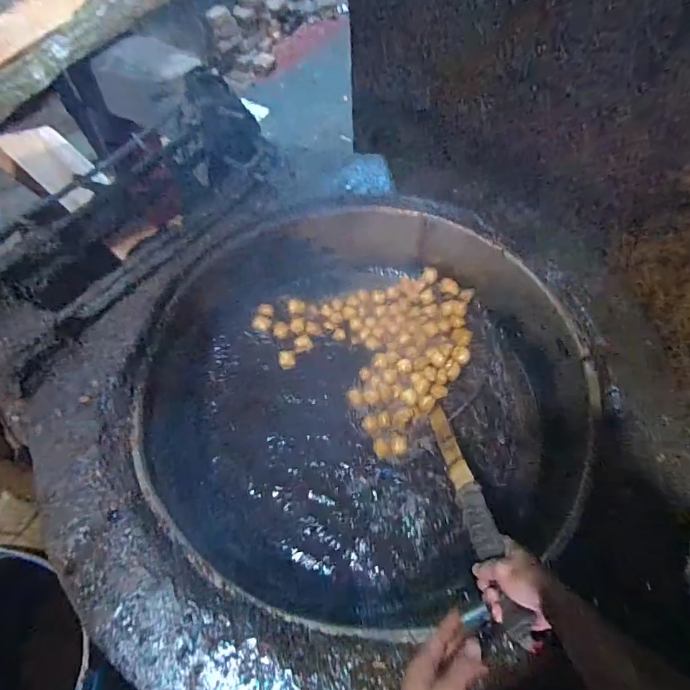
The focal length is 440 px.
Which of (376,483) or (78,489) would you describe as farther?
(376,483)

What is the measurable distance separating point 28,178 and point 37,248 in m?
0.881

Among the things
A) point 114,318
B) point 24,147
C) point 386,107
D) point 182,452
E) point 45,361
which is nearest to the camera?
point 45,361

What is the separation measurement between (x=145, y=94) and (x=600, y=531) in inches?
45.72

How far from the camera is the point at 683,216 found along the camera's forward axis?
994 millimetres

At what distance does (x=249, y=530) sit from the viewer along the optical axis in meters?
0.870

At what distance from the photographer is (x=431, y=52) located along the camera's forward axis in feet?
3.568

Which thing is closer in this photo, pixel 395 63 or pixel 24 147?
pixel 395 63

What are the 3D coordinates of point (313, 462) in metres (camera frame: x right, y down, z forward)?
(-0.065, 0.254, 0.940)

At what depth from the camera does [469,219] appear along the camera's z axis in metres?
0.961

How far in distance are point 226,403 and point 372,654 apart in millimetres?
586

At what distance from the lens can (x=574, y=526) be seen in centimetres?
67.9

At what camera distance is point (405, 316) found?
3.596 ft

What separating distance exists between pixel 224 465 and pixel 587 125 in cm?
111.3

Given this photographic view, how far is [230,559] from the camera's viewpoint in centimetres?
83.4

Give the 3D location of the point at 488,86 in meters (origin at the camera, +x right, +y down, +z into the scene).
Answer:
(0.350, -0.621, 1.069)

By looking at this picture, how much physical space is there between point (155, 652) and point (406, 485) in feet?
1.694

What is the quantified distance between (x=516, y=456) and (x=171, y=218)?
34.78 inches

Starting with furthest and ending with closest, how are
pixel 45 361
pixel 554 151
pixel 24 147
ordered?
pixel 24 147, pixel 554 151, pixel 45 361

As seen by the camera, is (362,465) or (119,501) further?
(362,465)

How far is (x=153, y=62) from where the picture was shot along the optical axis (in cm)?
90.9

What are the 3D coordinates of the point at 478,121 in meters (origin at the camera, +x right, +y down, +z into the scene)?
(0.347, -0.573, 1.137)

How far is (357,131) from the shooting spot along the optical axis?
1.316m
